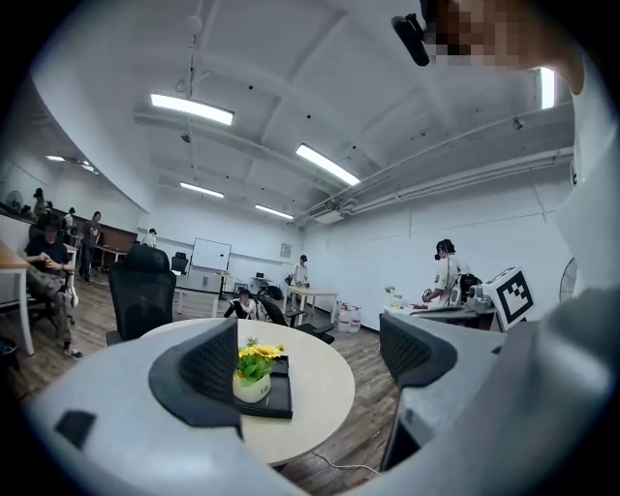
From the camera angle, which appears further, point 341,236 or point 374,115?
point 341,236

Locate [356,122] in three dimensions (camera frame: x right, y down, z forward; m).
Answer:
(0.798, -2.267, 2.146)

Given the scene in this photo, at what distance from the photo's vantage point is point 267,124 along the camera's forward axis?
2183 millimetres

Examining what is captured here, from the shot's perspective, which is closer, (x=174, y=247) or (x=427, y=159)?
(x=427, y=159)

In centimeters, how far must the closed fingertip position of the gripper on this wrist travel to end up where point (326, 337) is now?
168.0

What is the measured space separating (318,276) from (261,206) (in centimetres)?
301.4

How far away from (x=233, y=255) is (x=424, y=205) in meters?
5.86

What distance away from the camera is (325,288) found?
467.6cm

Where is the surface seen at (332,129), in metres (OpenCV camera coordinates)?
(0.378, -2.162, 2.266)

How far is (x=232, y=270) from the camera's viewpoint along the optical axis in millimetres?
4893

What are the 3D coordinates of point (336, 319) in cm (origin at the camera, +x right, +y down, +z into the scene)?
(66.3, 197.4, 371.9)

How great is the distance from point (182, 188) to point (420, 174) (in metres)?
7.03

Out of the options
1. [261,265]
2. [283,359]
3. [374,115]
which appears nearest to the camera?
[283,359]

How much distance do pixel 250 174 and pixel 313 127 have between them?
2109mm

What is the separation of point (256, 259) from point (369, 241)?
4.08 m

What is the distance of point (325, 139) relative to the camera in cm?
258.8

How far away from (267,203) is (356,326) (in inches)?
180.01

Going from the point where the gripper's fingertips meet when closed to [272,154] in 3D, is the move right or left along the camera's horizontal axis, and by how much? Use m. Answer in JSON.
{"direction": "left", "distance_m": 0.865}

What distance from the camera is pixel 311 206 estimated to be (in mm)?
5258

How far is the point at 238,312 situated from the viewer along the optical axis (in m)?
2.49

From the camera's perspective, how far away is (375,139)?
95.91 inches

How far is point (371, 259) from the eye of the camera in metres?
3.53

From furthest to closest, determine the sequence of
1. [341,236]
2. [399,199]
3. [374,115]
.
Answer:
1. [341,236]
2. [399,199]
3. [374,115]

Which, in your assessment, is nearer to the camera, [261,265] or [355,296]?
[355,296]

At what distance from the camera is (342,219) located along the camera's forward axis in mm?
4734

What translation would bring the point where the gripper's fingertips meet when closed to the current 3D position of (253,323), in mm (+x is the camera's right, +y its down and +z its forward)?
(-468, 546, 919)

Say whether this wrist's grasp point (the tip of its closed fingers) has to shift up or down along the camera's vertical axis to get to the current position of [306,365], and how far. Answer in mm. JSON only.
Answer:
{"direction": "down", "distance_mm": 523}
